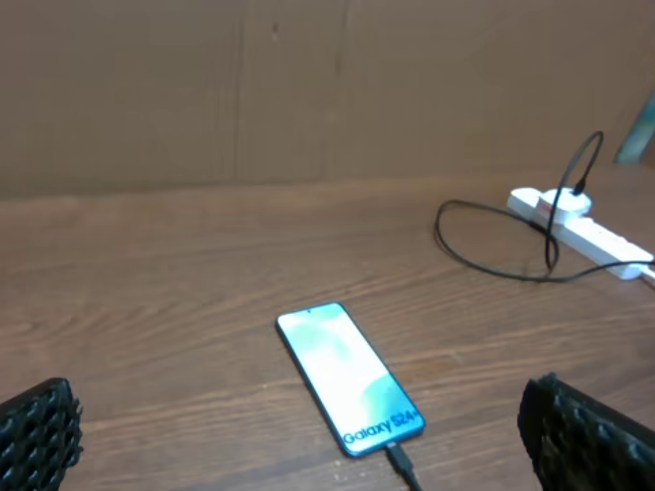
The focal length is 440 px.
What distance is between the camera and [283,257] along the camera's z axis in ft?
1.79

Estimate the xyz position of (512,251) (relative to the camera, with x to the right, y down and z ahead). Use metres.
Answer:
(0.251, 0.009, 0.628)

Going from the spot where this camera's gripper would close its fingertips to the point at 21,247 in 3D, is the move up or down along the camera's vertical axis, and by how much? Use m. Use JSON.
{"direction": "up", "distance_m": 0.031}

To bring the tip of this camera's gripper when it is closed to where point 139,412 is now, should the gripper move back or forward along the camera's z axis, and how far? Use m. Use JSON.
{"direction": "forward", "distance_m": 0.248}

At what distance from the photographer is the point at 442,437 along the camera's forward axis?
370mm

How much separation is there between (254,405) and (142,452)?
9.2 centimetres

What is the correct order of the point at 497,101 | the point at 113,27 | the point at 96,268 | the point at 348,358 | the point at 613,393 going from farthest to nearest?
the point at 497,101 → the point at 113,27 → the point at 96,268 → the point at 613,393 → the point at 348,358

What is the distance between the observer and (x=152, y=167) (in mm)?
625

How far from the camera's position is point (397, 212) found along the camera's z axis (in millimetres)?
678

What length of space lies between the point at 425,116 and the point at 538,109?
235 millimetres

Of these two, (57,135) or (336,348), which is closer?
(336,348)

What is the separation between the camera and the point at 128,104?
22.37 inches

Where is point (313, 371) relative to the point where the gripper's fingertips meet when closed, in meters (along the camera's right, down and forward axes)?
(-0.004, 0.078, 0.299)

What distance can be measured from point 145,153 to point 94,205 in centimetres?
10.1

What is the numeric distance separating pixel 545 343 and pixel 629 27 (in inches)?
25.29

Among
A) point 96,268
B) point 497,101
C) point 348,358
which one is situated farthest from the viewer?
point 497,101

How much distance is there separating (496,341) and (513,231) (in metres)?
0.26

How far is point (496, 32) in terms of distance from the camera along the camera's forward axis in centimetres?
71.0

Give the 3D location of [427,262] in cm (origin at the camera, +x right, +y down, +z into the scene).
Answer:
(12.6, 2.2, 57.7)

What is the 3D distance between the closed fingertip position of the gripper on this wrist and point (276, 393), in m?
0.30

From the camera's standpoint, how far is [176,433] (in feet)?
1.09

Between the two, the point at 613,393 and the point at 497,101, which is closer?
the point at 613,393

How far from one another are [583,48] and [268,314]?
28.53 inches

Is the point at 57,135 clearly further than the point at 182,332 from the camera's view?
Yes

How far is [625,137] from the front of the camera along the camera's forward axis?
958mm

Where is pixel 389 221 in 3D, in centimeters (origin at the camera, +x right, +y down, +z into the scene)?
(8.8, -3.4, 65.1)

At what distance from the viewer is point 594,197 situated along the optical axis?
2.702 feet
